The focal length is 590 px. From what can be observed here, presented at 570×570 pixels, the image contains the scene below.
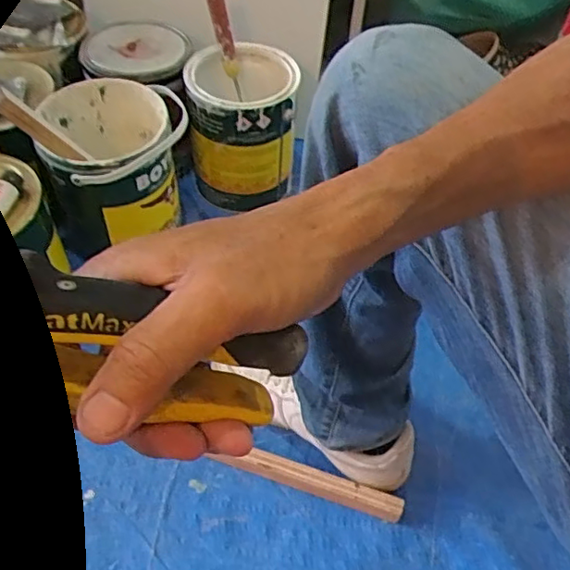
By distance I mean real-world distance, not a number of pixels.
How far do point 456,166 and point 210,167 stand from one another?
0.71 meters

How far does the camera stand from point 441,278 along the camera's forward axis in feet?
1.24

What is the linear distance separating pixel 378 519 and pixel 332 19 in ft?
3.37

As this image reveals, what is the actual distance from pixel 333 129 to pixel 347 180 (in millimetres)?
161

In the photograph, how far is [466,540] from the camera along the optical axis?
2.196 feet

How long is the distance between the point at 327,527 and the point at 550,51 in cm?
55.3

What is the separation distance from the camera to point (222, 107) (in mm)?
819

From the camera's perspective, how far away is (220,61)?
902 millimetres

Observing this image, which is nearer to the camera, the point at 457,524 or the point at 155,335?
the point at 155,335

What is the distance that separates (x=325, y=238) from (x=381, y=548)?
1.824 feet

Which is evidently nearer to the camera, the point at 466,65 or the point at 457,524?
the point at 466,65

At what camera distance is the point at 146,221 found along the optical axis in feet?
2.73

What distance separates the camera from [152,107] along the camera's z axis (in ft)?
2.74

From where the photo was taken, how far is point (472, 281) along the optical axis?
1.185 feet

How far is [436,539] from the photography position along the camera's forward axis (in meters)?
0.67

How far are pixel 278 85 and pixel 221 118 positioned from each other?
0.556 ft

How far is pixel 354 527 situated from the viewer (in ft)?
2.23

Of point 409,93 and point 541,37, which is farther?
point 541,37

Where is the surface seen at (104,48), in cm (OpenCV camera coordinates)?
(-27.4, -35.9, 89.9)

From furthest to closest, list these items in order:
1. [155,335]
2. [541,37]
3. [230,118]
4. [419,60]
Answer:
[541,37], [230,118], [419,60], [155,335]

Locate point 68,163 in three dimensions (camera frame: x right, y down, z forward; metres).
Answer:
(-0.271, -0.153, 0.743)

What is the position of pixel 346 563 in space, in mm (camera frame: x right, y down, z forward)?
(68, 308, 656)

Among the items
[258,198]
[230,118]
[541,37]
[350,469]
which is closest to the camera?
[350,469]
